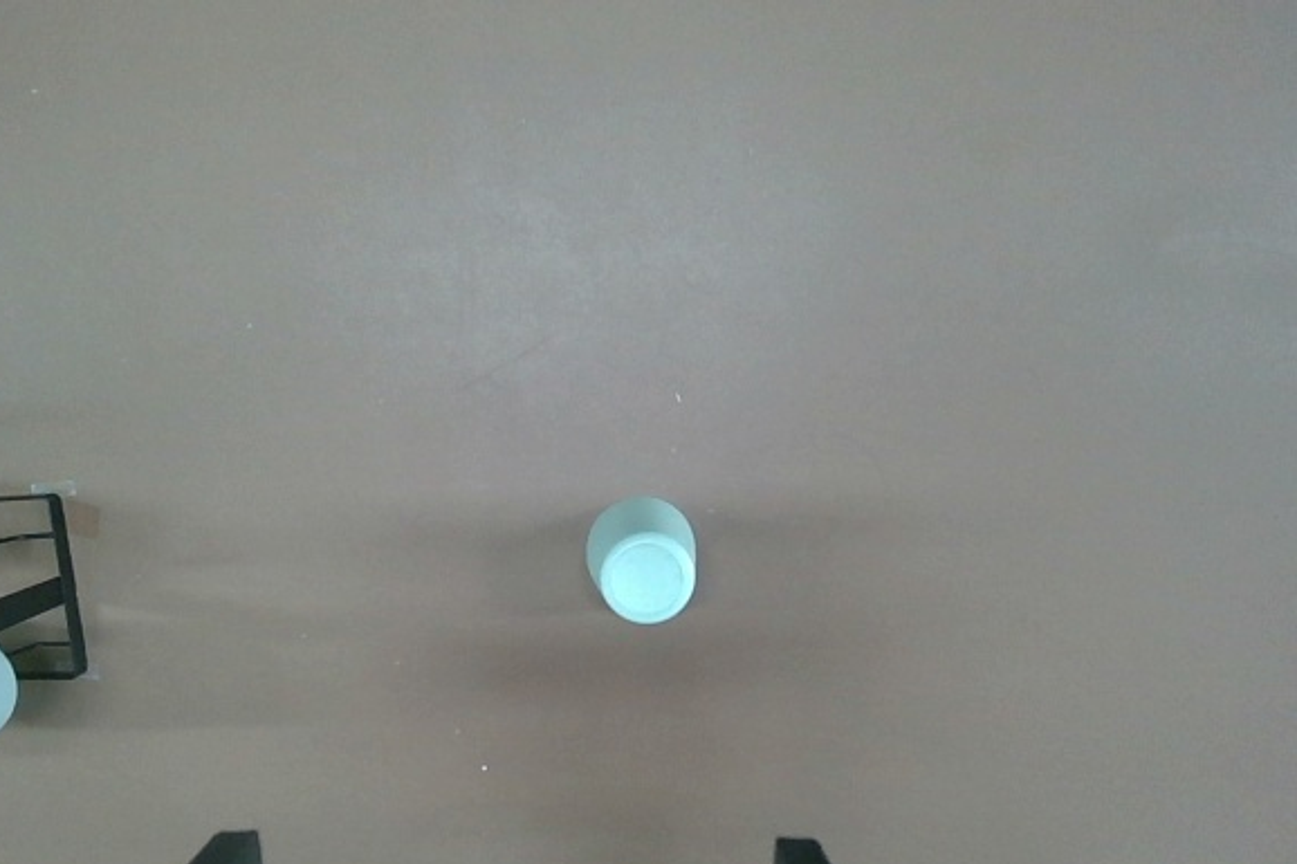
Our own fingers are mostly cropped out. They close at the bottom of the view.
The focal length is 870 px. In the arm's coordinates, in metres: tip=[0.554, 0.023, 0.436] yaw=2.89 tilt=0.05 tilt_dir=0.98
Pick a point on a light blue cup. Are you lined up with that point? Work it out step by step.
Light blue cup: pixel (640, 537)
Where the gripper would land: (574, 522)
Offset right in the picture ≈ 0.041 m
Offset up in the picture ≈ 0.002 m
Picture right, in the arm's axes = (cos(yaw), sin(yaw)) = (cos(2.89), sin(2.89)) = (-0.969, 0.249)
Picture up, in the arm's axes = (-sin(yaw), cos(yaw)) = (-0.249, -0.969)
Move = offset right * picture right + offset up * picture up = 0.041 * (-0.969, 0.249) + 0.002 * (-0.249, -0.969) = (-0.040, 0.008) m
Goal = tip + move = (0.554, 0.023) + (-0.040, 0.008) = (0.514, 0.031) m
Length of the move = sqrt((-0.040)^2 + 0.008^2) = 0.041 m
Lined up (within 0.02 m)? 0.041 >= 0.02, so no
